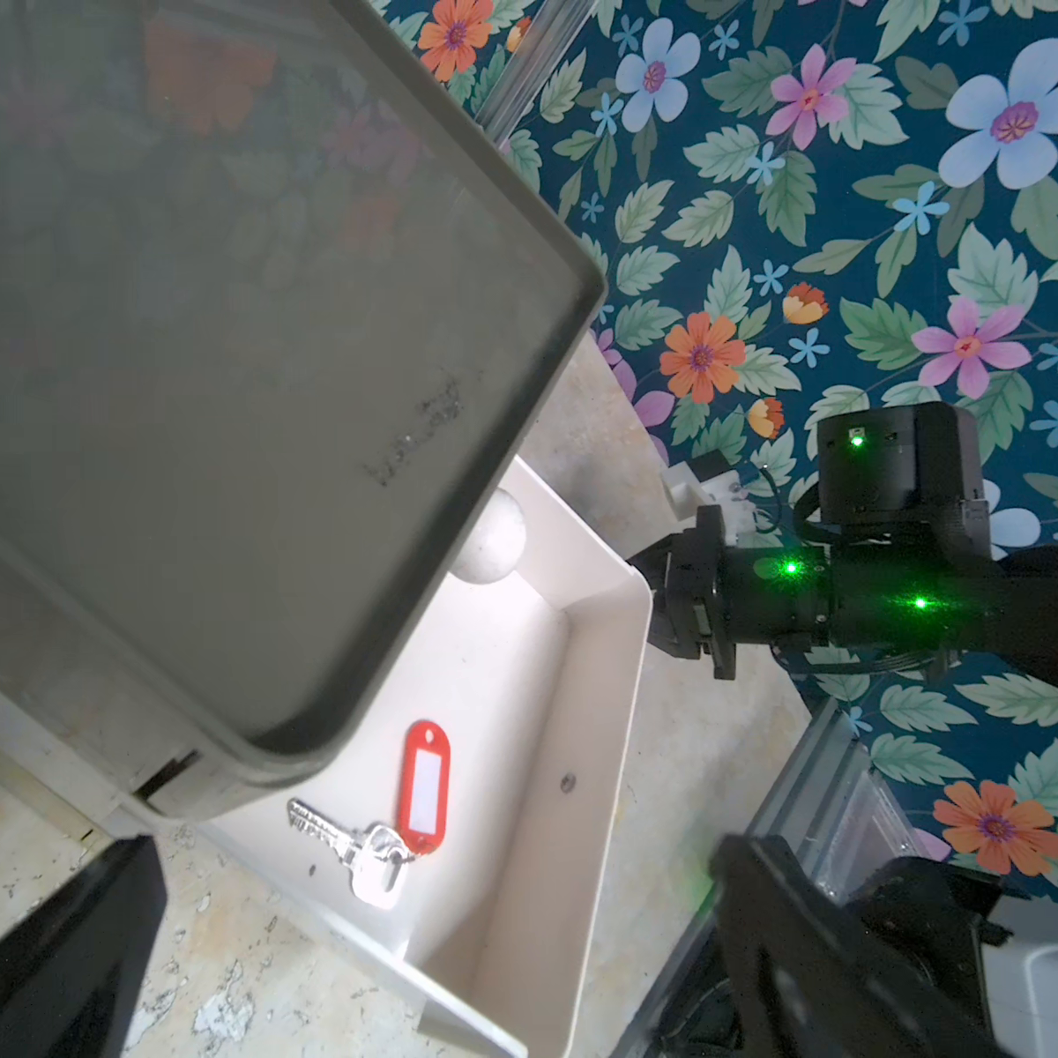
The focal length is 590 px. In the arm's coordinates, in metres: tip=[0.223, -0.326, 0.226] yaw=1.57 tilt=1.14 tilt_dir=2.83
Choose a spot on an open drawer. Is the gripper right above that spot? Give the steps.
Open drawer: at (545, 660)
Where the gripper would land: (442, 867)
Error right in the picture ~ 0.144 m
Error up in the picture ~ 0.107 m
Picture right, in the arm's axes = (cos(yaw), sin(yaw)) = (cos(1.57), sin(1.57)) = (0.001, 1.000)
Picture up, in the arm's axes = (-sin(yaw), cos(yaw)) = (-1.000, 0.001)
Move = error right * picture right + error up * picture up = 0.144 * (0.001, 1.000) + 0.107 * (-1.000, 0.001) = (-0.107, 0.144) m
Goal = tip + move = (0.223, -0.326) + (-0.107, 0.144) = (0.116, -0.182) m
Distance to move = sqrt((-0.107)**2 + 0.144**2) = 0.179 m
Lined up (within 0.02 m)? 0.179 >= 0.02, so no
